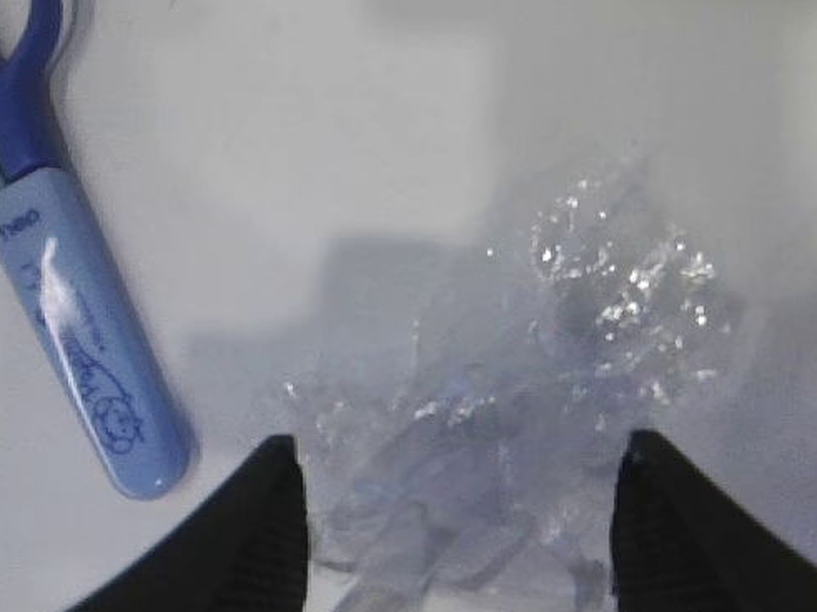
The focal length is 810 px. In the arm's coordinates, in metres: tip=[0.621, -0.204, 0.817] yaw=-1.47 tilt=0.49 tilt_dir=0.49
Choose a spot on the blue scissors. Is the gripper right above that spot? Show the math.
Blue scissors: at (54, 236)
Spot straight below the gripper: (475, 436)
Error right in the picture ≈ -0.085 m
Error up in the picture ≈ 0.037 m
Picture right, in the arm's axes = (cos(yaw), sin(yaw)) = (cos(-1.47), sin(-1.47)) = (0.101, -0.995)
Picture up, in the arm's axes = (-sin(yaw), cos(yaw)) = (0.995, 0.101)
Move = error right · picture right + error up · picture up = -0.085 · (0.101, -0.995) + 0.037 · (0.995, 0.101) = (0.028, 0.088) m
Goal = tip + move = (0.621, -0.204) + (0.028, 0.088) = (0.649, -0.116) m
Length of the move = √(0.028² + 0.088²) = 0.092 m
Lined up (within 0.02 m)? 0.092 ≥ 0.02, so no
